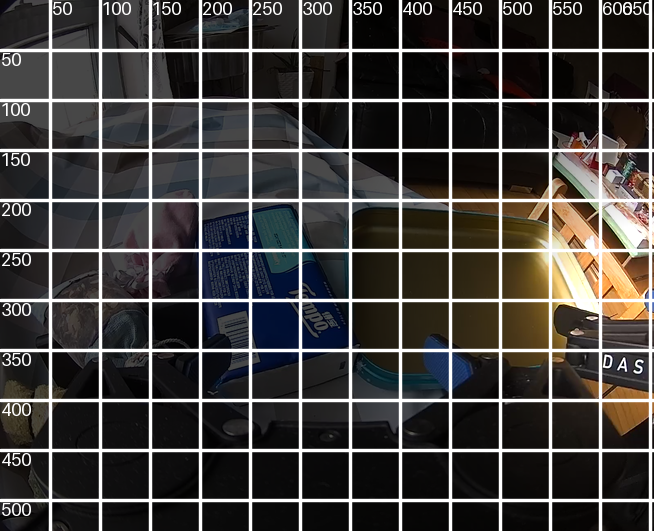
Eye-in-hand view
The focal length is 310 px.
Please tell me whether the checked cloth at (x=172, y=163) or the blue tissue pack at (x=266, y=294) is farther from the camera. checked cloth
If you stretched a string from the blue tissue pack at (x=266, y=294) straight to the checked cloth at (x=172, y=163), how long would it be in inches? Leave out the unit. 13.9
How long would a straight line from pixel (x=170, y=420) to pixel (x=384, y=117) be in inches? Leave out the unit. 39.5
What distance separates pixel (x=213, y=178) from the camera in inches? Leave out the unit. 15.9
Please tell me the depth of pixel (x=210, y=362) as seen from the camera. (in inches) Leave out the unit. 4.4
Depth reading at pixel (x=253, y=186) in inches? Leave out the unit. 15.0
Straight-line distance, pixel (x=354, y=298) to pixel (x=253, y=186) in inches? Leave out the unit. 8.1
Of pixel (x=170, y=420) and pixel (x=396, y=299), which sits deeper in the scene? pixel (x=396, y=299)
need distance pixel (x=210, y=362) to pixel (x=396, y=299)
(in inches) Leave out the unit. 8.4
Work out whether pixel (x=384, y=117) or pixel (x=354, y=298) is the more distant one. pixel (x=384, y=117)
